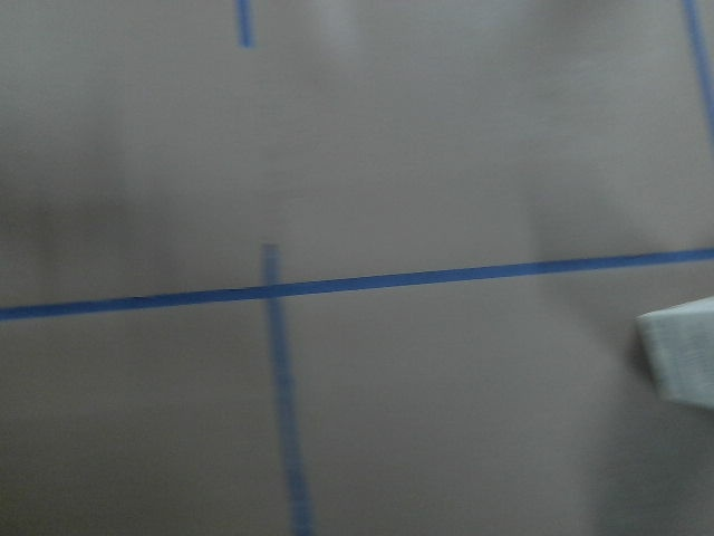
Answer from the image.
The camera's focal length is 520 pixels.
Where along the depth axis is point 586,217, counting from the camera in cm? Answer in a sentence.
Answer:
Point 586,217 sits about 44.0 centimetres away.
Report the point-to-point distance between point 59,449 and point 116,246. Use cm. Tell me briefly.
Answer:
Somewhere around 15.7 centimetres.
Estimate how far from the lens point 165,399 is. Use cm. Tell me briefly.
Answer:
39.4 centimetres, roughly.
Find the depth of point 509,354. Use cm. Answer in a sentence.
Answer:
I'd say 41.9 centimetres.
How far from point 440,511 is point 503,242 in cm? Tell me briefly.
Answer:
Looks like 21.9 centimetres.
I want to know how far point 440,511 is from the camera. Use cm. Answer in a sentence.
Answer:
Its depth is about 40.0 centimetres.
